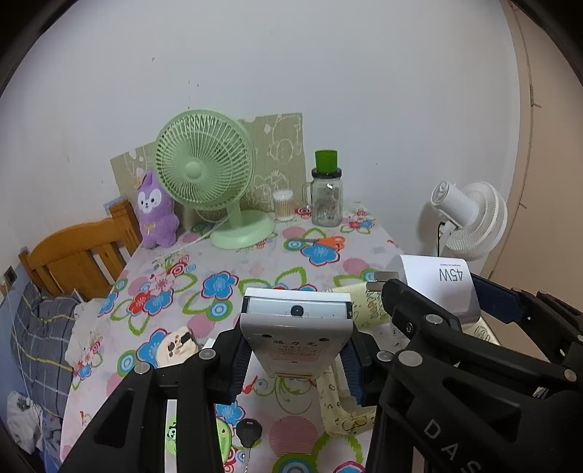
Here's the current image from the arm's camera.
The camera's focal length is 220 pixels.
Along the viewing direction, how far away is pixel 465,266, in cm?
11.3 centimetres
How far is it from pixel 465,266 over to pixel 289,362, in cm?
12.6 centimetres
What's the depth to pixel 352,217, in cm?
58.8 centimetres
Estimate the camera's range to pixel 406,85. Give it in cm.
46.9 centimetres
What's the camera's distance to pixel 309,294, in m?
0.088 metres
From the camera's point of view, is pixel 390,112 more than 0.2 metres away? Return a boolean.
true
